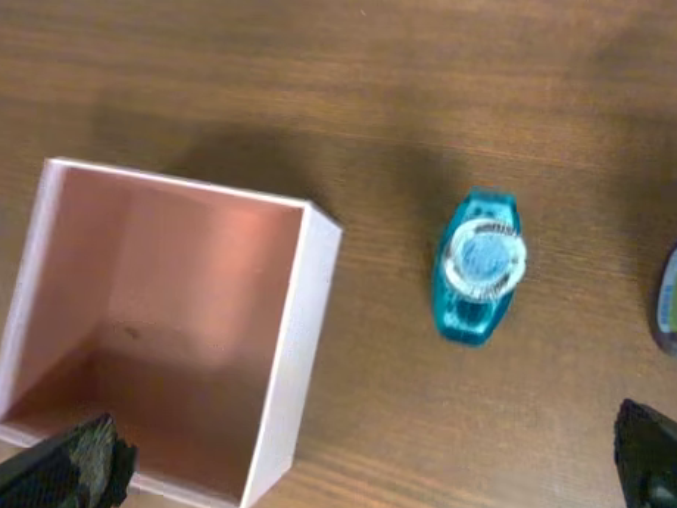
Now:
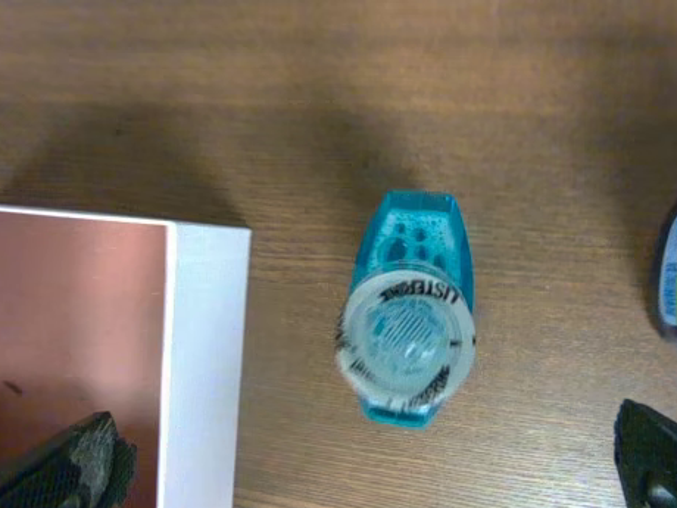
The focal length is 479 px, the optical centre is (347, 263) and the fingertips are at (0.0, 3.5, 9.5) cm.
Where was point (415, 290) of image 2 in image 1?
[494, 229]
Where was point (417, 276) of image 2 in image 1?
[495, 222]
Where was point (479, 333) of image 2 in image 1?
[513, 328]
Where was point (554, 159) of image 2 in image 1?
[583, 201]
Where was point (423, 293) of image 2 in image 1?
[498, 232]
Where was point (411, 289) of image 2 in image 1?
[492, 228]
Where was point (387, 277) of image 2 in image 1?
[477, 221]
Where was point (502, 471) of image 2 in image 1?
[521, 445]
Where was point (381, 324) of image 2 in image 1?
[472, 248]
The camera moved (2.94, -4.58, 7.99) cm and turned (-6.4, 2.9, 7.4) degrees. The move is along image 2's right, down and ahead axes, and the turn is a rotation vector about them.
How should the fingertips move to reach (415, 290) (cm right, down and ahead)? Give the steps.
Match in image 1: (494, 229)
Lens distortion: small
Corrected for the turn = (494, 229) rotated by (6.4, -2.9, -7.4) degrees = (461, 158)
Parallax in y = 158 - 290 = -132 px
Pixels from centre = 158 - 263 = -105 px
Depth = (focal length * move down - pixels from centre * move ahead) / parallax = (479 * (-4.58) - (-105) * 7.99) / (-132) = (-2193.82 - (-838.95)) / (-132) = -1354.87 / (-132) = 10.3 cm
Right of the camera = (x - centre x) * depth / focal length = (415 - 347) * 10.3 / 479 = 1.5 cm
Down from the camera = (y - centre y) * depth / focal length = (290 - 263) * 10.3 / 479 = 0.6 cm
From the fingertips = (right, down, depth) - fingertips = (1.5, 0.6, 10.3) - (0.0, 3.5, 9.5) = (1.5, -2.9, 0.8) cm
Between the fingers? no
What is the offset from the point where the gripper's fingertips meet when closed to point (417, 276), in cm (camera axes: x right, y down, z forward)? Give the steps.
Match in image 1: (495, 222)
Lens distortion: small
Corrected for the turn = (495, 222) rotated by (6.4, -2.9, -7.4) degrees = (461, 151)
Parallax in y = 151 - 276 = -125 px
Pixels from centre = 151 - 263 = -112 px
Depth = (focal length * move down - pixels from centre * move ahead) / parallax = (479 * (-4.58) - (-112) * 7.99) / (-125) = (-2193.82 - (-894.88)) / (-125) = -1298.94 / (-125) = 10.4 cm
Right of the camera = (x - centre x) * depth / focal length = (417 - 347) * 10.4 / 479 = 1.5 cm
Down from the camera = (y - centre y) * depth / focal length = (276 - 263) * 10.4 / 479 = 0.3 cm
From the fingertips = (right, down, depth) - fingertips = (1.5, 0.3, 10.4) - (0.0, 3.5, 9.5) = (1.5, -3.2, 0.9) cm
Between the fingers? no
